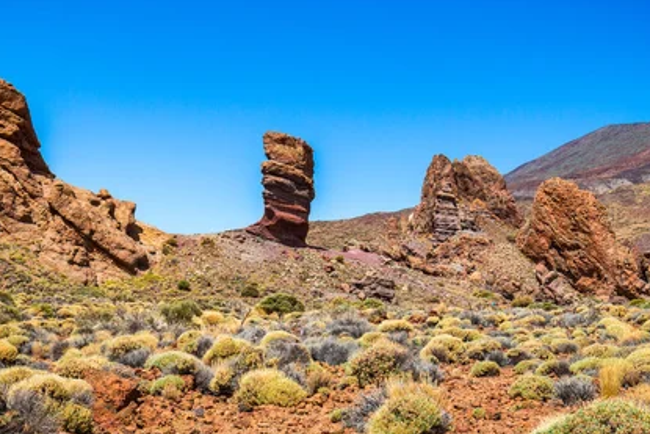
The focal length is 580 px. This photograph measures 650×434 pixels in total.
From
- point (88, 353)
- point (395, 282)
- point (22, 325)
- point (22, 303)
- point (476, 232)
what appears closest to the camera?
point (88, 353)

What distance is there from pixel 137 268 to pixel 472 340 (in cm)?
2945

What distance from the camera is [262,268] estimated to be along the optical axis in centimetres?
4443

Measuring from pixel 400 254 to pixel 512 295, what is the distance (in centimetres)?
1117

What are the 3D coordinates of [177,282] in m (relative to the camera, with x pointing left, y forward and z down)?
(9.96, 39.21, 4.43)

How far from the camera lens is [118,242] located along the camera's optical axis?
39.5 meters

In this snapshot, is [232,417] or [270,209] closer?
[232,417]

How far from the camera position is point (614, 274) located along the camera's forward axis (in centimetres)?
4047

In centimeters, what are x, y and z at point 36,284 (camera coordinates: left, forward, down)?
(1654, 3283, 387)

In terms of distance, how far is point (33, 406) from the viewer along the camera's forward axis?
306 inches

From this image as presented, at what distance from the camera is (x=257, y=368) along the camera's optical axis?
11.8m

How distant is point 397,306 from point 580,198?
18388mm

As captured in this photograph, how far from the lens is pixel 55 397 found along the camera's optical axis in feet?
29.2

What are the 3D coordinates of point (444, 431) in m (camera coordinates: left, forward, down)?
(-1.60, 8.21, 2.89)

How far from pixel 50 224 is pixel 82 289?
680 cm

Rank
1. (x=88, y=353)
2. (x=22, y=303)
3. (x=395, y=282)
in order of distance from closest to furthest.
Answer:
1. (x=88, y=353)
2. (x=22, y=303)
3. (x=395, y=282)

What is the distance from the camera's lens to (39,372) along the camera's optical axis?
10.2m

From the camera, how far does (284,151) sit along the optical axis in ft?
163

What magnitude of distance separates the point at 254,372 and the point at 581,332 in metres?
10.5

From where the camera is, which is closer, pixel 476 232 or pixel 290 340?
pixel 290 340

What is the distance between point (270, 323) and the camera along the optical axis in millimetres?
22323

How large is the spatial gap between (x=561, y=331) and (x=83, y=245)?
3139 centimetres

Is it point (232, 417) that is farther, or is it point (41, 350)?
point (41, 350)
